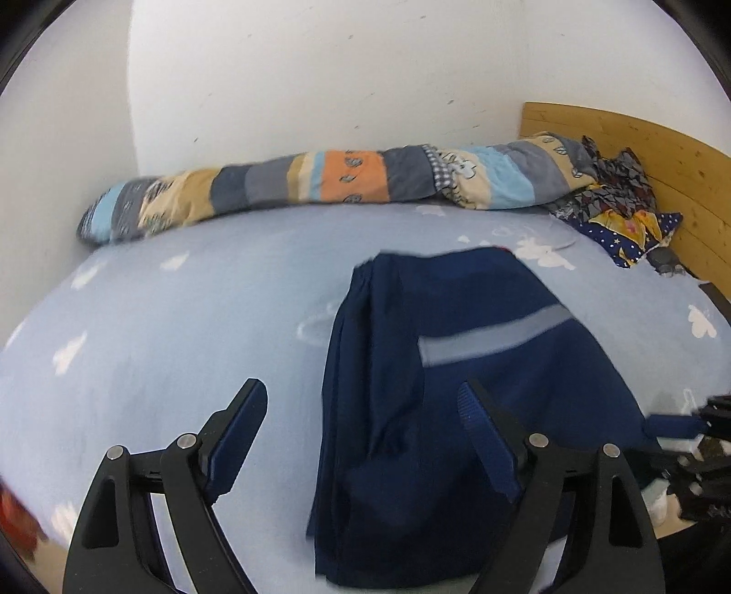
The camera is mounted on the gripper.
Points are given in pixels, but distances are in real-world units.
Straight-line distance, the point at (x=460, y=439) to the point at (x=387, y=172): 25.9 inches.
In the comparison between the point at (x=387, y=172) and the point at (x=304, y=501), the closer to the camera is the point at (x=304, y=501).
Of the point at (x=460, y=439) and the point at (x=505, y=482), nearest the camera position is the point at (x=505, y=482).
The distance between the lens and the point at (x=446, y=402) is 7.5 inches.
